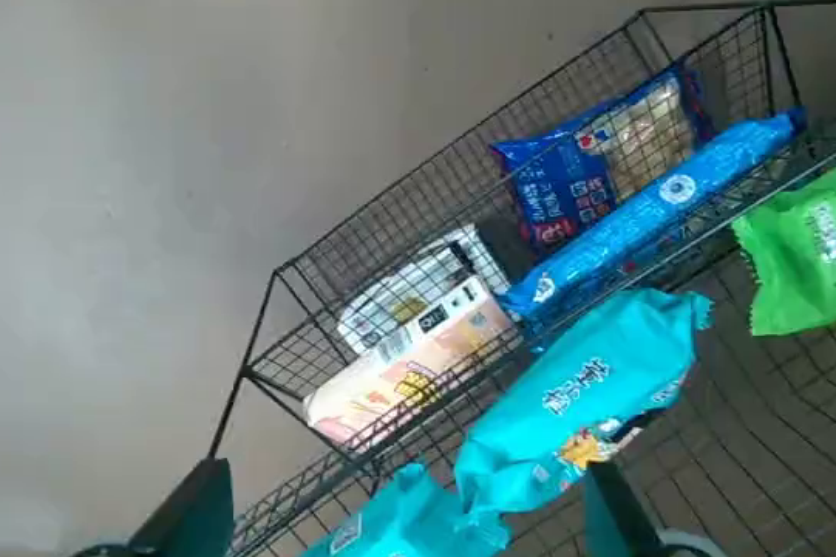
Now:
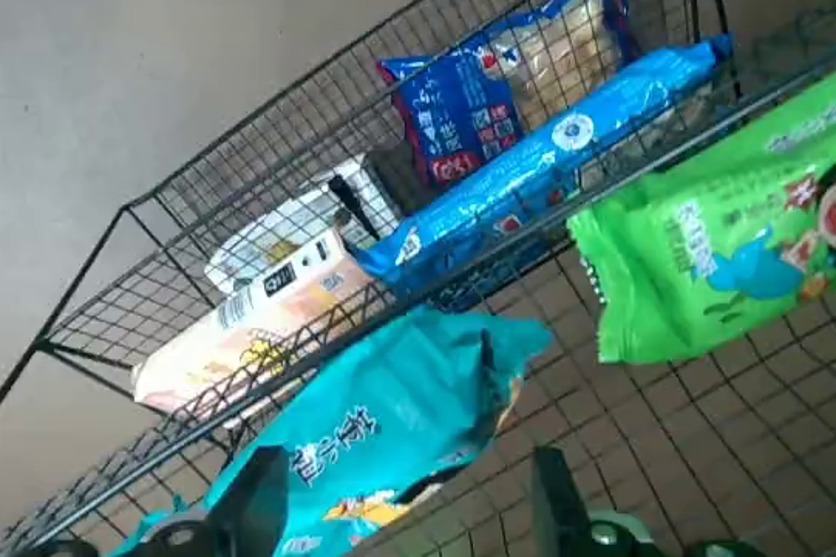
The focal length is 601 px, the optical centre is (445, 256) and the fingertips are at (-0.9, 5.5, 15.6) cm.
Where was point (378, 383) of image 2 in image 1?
[605, 342]
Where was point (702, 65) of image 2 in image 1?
[783, 131]
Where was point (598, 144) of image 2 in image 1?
[701, 197]
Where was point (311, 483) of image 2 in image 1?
[561, 413]
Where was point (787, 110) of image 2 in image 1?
out of view
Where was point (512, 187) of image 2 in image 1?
[629, 235]
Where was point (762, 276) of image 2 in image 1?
out of view
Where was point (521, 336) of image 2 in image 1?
[704, 306]
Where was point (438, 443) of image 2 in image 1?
[656, 380]
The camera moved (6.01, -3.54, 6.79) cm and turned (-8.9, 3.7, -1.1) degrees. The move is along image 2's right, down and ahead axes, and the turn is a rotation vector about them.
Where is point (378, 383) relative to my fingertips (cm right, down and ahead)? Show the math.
In image 1: (605, 342)
Lens distortion: small
Corrected for the turn = (605, 342) rotated by (8.9, -3.7, 1.1) degrees = (562, 250)
Parallax in x = 562 - 378 = 184 px
Pixels from centre = 562 - 445 = 117 px
Depth = (focal length * move right - pixels from centre * move ahead) / parallax = (601 * 6.01 - 117 * 6.79) / 184 = (3612.01 - 794.43) / 184 = 2817.58 / 184 = 15.3 cm
Right of the camera = (x - centre x) * depth / focal length = (378 - 445) * 15.3 / 601 = -1.7 cm
Down from the camera = (y - centre y) * depth / focal length = (383 - 256) * 15.3 / 601 = 3.2 cm
From the fingertips = (right, down, depth) - fingertips = (-1.7, 3.2, 15.3) - (-0.9, 5.5, 15.6) = (-0.8, -2.3, -0.3) cm
Is that point where the fingertips would close? no
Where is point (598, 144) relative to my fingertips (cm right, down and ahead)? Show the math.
In image 1: (701, 197)
Lens distortion: small
Corrected for the turn = (701, 197) rotated by (8.9, -3.7, 1.1) degrees = (664, 108)
Parallax in x = 664 - 598 = 66 px
Pixels from centre = 664 - 445 = 219 px
Depth = (focal length * move right - pixels from centre * move ahead) / parallax = (601 * 6.01 - 219 * 6.79) / 66 = (3612.01 - 1487.01) / 66 = 2125 / 66 = 32.2 cm
Right of the camera = (x - centre x) * depth / focal length = (598 - 445) * 32.2 / 601 = 8.2 cm
Down from the camera = (y - centre y) * depth / focal length = (144 - 256) * 32.2 / 601 = -6.0 cm
From the fingertips = (right, down, depth) - fingertips = (8.2, -6.0, 32.2) - (-0.9, 5.5, 15.6) = (9.1, -11.5, 16.6) cm
Is that point where the fingertips would close? no
